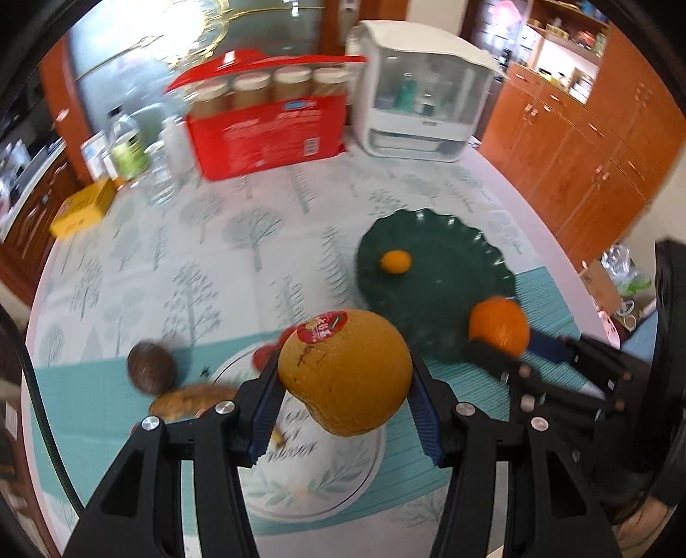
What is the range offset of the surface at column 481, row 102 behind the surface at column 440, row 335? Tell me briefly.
Approximately 0.086 meters.
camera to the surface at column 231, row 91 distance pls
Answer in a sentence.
That's 0.295 meters.
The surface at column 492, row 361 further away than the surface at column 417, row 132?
no
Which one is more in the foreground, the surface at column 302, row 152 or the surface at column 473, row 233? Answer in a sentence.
The surface at column 473, row 233 sits closer.
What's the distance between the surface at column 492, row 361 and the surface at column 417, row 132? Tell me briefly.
approx 0.467 meters
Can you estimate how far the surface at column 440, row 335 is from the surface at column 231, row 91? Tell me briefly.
Approximately 0.462 meters.
